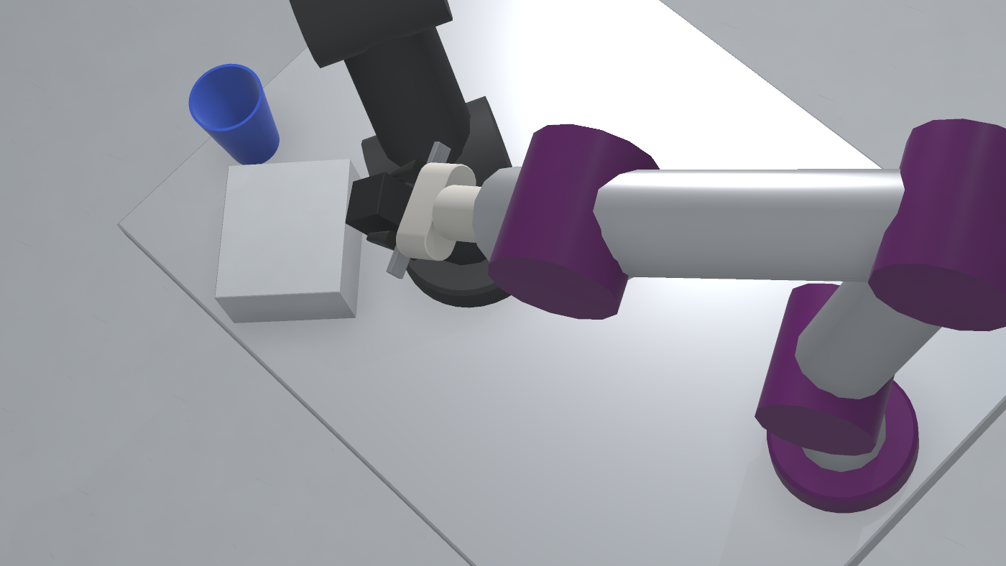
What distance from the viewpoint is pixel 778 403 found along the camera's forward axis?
1.73 m

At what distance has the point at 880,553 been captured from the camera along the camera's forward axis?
2531 millimetres

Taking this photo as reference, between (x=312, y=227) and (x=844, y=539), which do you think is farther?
(x=312, y=227)

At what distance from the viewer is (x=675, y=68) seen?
83.54 inches

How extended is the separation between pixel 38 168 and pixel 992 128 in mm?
1825

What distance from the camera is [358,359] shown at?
2.06m

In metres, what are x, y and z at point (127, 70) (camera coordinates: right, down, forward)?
(-0.519, -0.294, 3.023)

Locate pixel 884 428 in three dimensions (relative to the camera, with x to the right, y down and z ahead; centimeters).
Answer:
(32.9, 12.5, 188.0)

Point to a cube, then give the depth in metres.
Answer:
(377, 203), 1.727 metres

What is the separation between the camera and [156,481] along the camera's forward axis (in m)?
2.75

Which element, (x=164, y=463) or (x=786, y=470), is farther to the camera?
(x=164, y=463)

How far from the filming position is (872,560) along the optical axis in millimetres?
2530

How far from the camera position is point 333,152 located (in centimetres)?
215.9

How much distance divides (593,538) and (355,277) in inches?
13.79

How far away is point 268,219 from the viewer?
2.07 meters

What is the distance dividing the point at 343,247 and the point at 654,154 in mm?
311

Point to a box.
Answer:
(289, 243)

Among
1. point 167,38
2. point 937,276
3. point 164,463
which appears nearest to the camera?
point 937,276

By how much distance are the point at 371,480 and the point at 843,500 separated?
939 millimetres
